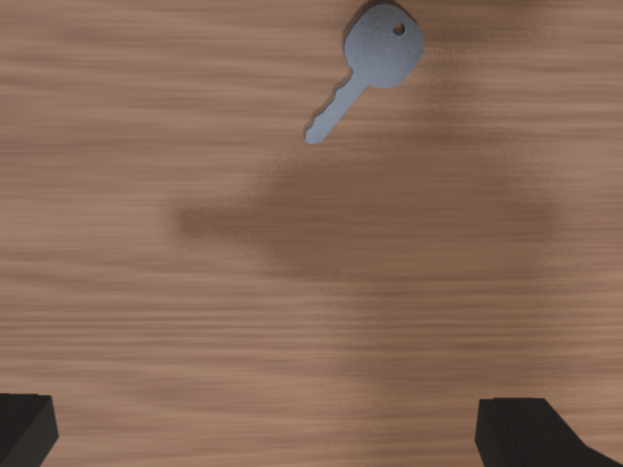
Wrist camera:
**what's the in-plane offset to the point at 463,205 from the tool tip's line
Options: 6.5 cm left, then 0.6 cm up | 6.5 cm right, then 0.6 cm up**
6.5 cm right, then 0.6 cm up

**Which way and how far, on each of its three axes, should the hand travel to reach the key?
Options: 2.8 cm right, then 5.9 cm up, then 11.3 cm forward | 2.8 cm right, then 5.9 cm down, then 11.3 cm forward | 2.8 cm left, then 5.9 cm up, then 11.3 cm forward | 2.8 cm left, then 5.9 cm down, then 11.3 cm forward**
2.8 cm right, then 5.9 cm up, then 11.3 cm forward

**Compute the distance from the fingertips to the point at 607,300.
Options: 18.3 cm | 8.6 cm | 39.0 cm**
18.3 cm

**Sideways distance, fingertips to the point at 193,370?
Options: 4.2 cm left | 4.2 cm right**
4.2 cm left

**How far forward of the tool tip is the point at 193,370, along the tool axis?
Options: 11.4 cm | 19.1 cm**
11.4 cm

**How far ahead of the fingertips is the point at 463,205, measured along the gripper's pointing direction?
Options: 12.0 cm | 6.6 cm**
12.0 cm

